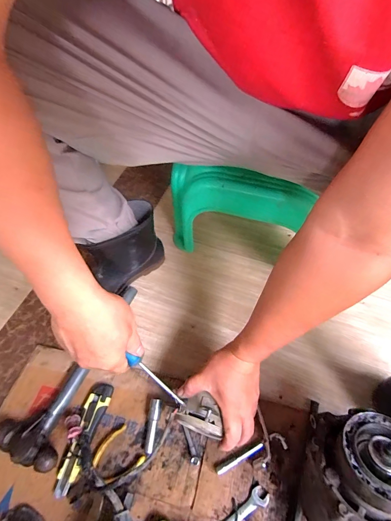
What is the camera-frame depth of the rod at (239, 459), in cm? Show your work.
Edges: (215, 471), (263, 442)
Real size across the line of sight ≈ 9.0 cm
Size in the image = √((263 − 215)² + (471 − 442)²) = 56 px
Focal length ≈ 290 px
Distance = focal length × real size ÷ size in the image = 290 × 9.0 ÷ 56 = 46.6 cm
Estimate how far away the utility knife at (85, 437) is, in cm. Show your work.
Edges: (102, 382), (55, 496)
Real size across the line of sight ≈ 20.5 cm
Size in the image = √((102 − 55)² + (496 − 382)²) = 123 px
Distance = focal length × real size ÷ size in the image = 290 × 20.5 ÷ 123 = 48.3 cm
